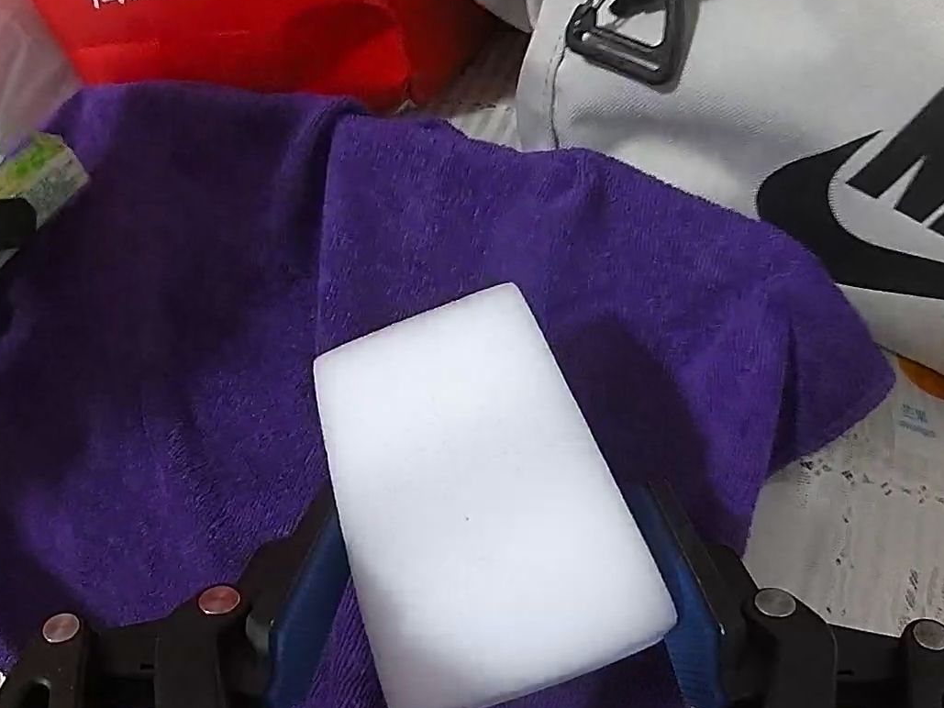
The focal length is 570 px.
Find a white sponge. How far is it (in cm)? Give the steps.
Location: (477, 503)
Endpoints: (346, 553), (602, 456)
Span in pixels = √((602 − 346)² + (553 − 456)²) = 274 px
True span ≈ 4.8 cm
Distance = focal length × true span ÷ span in pixels = 570 × 4.8 ÷ 274 = 10.0 cm
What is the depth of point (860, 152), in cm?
11.0
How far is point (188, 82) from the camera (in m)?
0.202
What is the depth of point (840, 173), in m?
0.117
